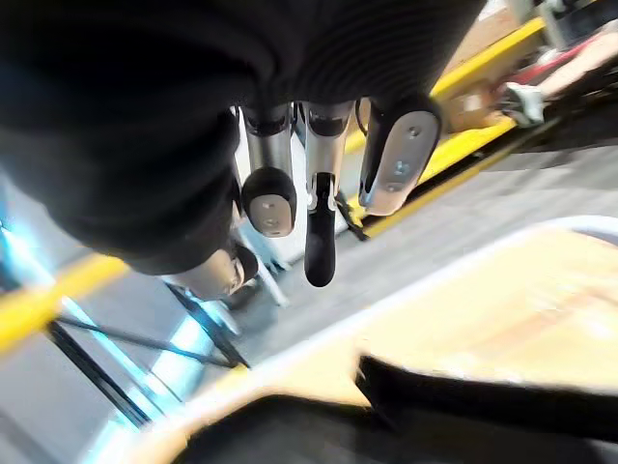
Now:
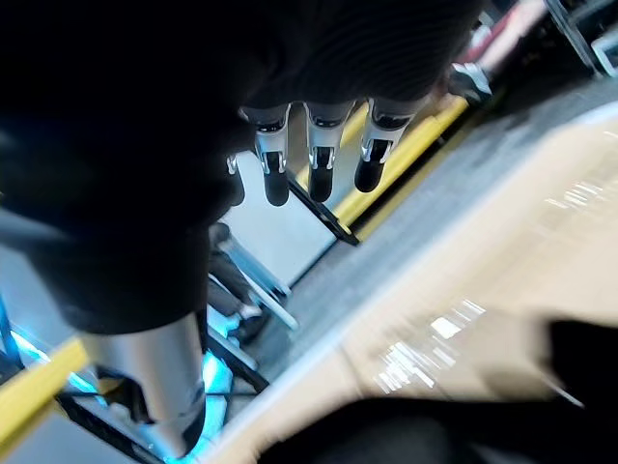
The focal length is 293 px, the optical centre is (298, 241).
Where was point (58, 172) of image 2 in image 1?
on the gripper
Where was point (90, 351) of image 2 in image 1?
on the gripper
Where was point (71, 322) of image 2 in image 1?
on the gripper
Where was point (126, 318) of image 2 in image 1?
on the gripper
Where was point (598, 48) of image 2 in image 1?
out of view
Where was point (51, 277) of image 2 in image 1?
on the gripper
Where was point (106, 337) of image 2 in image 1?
on the gripper
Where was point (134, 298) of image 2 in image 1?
on the gripper
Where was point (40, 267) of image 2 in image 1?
on the gripper
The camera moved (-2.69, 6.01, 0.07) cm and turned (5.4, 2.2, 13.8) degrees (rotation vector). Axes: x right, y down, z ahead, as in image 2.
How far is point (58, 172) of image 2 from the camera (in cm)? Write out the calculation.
Match in image 1: it moves with the camera, so can't triangulate
Depth by eye ≈ 5.0 cm
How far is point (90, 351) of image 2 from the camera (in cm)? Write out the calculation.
Match in image 1: it moves with the camera, so can't triangulate
Depth by eye ≈ 7.1 cm
